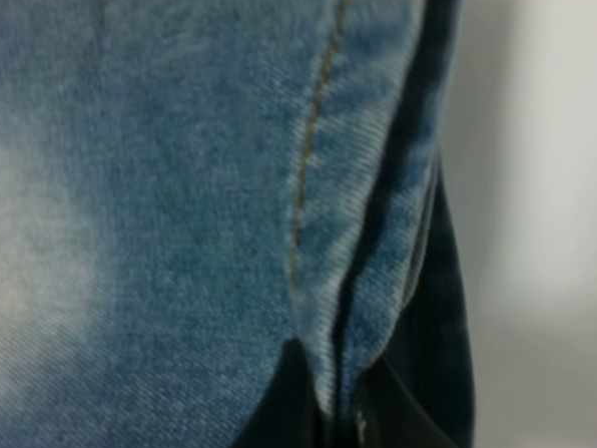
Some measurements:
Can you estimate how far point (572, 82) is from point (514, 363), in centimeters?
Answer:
9.1
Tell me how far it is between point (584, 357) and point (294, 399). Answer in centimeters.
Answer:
14.7
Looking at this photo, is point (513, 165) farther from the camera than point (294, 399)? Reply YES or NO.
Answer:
YES
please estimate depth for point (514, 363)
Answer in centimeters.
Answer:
20.2
